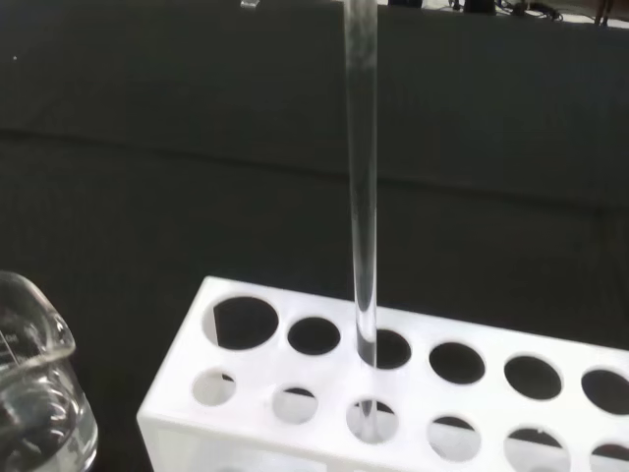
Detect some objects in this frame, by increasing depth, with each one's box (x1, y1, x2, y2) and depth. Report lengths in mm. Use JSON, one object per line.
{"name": "white test tube rack", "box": [138, 277, 629, 472], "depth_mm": 217}
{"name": "clear glass beaker", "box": [0, 271, 97, 472], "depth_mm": 269}

